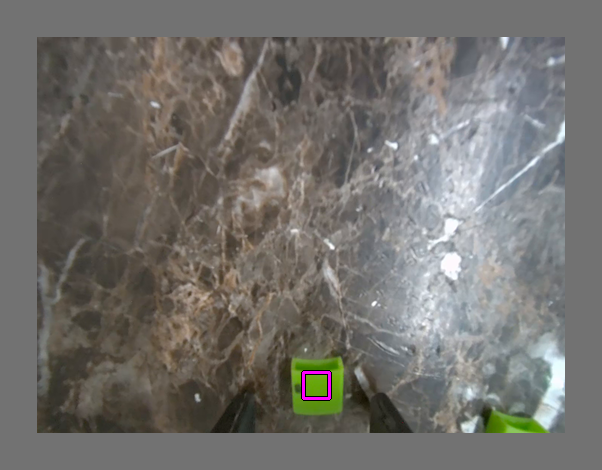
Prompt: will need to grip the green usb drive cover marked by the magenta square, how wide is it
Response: about 0.7 in

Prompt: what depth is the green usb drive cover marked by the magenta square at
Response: about 3.5 in

